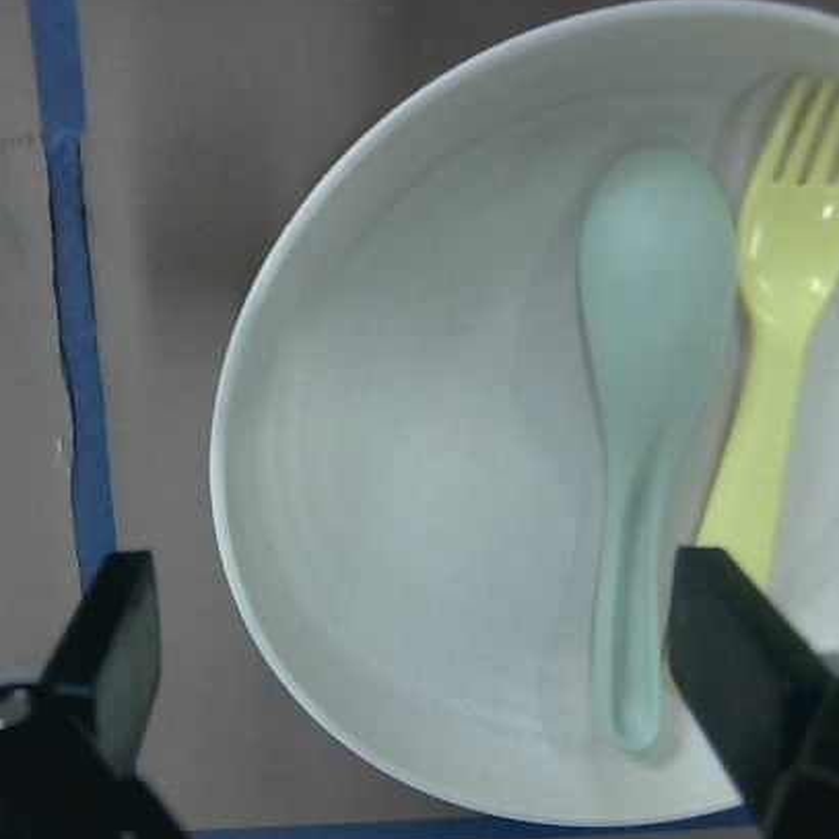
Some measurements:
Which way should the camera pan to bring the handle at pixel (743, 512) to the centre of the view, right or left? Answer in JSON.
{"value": "right"}

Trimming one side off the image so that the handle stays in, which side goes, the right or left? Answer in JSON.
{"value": "left"}

